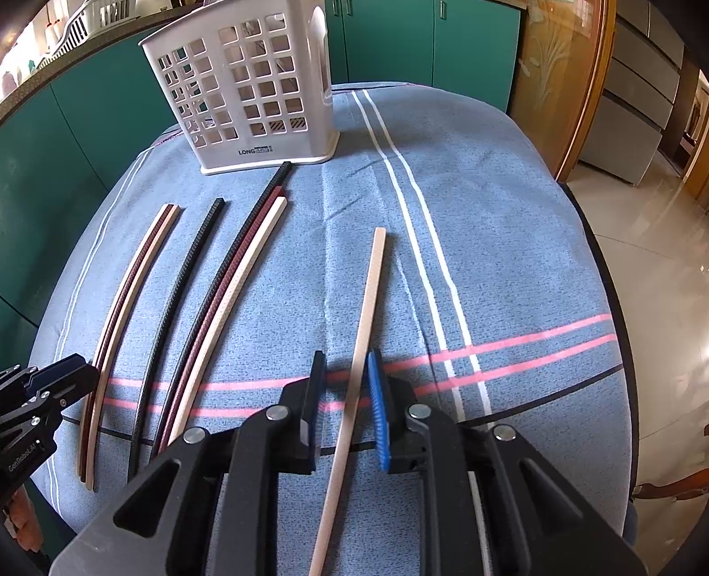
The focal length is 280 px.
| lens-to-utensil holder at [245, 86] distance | 157 millimeters |
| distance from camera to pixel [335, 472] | 104 millimeters |
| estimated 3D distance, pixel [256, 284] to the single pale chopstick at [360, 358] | 77 millimeters |
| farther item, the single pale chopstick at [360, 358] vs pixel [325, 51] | pixel [325, 51] |
